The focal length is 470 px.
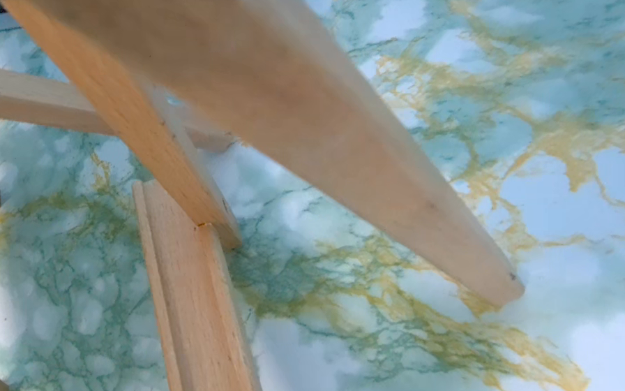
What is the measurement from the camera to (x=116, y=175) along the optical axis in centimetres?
29.7

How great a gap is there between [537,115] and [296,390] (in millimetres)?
159

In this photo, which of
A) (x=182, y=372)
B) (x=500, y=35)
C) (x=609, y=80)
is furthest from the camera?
(x=500, y=35)

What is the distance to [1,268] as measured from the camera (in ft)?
0.991

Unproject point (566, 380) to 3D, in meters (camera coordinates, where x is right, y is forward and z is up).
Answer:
(0.091, 0.200, -0.064)

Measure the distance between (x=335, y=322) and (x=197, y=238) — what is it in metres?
0.075

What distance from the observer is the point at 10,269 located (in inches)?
11.75

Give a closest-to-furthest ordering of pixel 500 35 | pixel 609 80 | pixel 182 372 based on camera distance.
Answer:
pixel 182 372 → pixel 609 80 → pixel 500 35

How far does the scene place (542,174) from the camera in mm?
227

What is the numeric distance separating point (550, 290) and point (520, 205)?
0.114 feet

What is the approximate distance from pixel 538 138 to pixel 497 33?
0.056m

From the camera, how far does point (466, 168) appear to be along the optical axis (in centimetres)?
23.6

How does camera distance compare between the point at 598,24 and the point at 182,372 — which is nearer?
the point at 182,372

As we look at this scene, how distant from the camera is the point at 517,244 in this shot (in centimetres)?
22.0

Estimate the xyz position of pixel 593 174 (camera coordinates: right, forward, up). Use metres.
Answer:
(0.111, 0.222, 0.008)

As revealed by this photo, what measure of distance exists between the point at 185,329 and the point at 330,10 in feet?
0.648

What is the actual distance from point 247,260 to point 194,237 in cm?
4.6

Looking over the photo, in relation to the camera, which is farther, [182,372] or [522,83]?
[522,83]

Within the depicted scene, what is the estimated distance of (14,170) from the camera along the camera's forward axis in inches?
13.02

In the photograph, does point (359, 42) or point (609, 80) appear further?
point (359, 42)

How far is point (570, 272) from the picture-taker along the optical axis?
0.212 meters

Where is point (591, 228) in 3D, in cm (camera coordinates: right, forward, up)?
(10.6, 21.5, -1.2)

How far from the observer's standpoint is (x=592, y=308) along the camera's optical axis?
20.6cm
